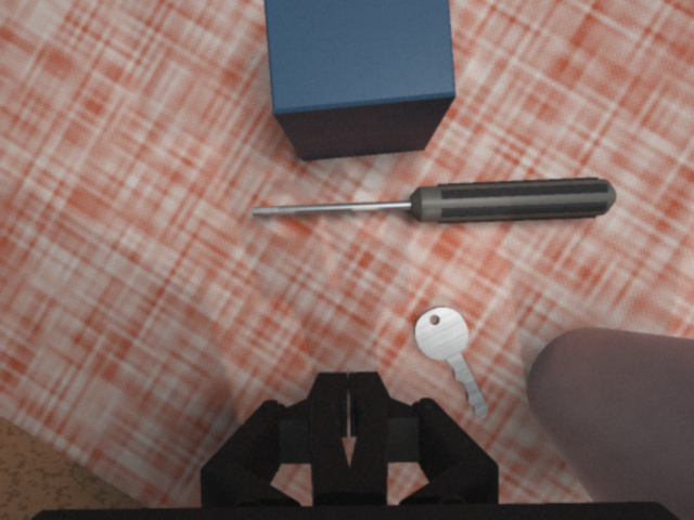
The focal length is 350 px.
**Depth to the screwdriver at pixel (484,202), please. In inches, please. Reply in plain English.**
The estimated depth of the screwdriver at pixel (484,202) from the camera is 4.7 inches.

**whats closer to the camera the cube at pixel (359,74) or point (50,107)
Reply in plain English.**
Of the cube at pixel (359,74) and point (50,107), the one in front from the camera's view is the cube at pixel (359,74).

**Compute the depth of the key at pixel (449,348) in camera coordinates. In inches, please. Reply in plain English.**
From the lens, the key at pixel (449,348) is about 5.1 inches away.

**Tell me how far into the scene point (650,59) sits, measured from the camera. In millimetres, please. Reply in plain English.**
Point (650,59) sits 129 millimetres from the camera.

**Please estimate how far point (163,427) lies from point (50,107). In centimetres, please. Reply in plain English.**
Taking depth into account, point (163,427) and point (50,107) are 13.6 centimetres apart.

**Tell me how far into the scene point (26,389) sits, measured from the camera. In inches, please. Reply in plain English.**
Point (26,389) has a depth from the camera of 5.6 inches.

